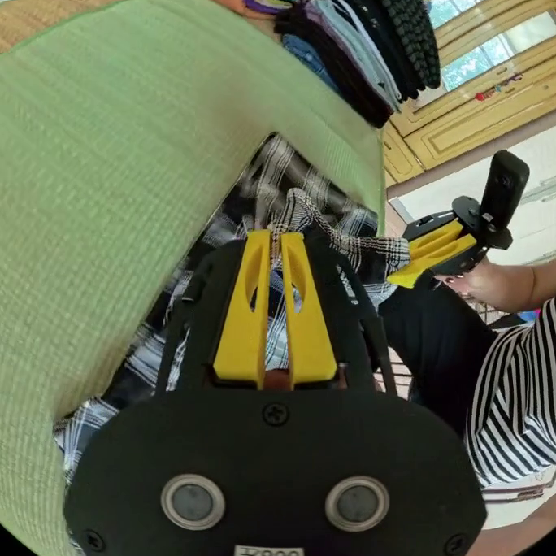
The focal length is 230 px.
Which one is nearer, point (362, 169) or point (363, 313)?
point (363, 313)

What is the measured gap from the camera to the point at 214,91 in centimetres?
26.5

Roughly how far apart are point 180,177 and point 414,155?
1622 millimetres

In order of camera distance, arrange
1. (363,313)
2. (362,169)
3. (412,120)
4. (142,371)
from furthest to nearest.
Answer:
(412,120) → (362,169) → (142,371) → (363,313)

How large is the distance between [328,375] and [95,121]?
1.085 feet

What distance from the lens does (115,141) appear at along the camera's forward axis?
19.0cm

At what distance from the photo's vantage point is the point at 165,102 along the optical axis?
0.223 m

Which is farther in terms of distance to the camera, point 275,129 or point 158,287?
point 275,129

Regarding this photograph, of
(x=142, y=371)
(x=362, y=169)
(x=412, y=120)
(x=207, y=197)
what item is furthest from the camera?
(x=412, y=120)

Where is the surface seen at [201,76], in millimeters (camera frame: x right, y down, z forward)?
(-123, -310, 253)

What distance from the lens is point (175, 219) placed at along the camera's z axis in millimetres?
226

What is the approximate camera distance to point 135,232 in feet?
0.658

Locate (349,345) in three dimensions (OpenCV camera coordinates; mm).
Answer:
(23, 23, 73)

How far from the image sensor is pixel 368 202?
418 millimetres

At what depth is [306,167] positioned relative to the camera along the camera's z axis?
0.327 meters

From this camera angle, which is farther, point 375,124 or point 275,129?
point 375,124

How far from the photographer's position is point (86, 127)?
6.57 inches

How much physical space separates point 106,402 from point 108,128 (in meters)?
0.289

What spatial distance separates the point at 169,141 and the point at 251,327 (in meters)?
0.268

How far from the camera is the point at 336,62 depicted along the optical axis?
0.383 meters

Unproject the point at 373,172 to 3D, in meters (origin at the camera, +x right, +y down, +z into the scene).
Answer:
(0.225, -0.238, 0.463)

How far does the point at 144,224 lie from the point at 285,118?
11.87 inches

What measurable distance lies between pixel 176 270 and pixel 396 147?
5.039ft
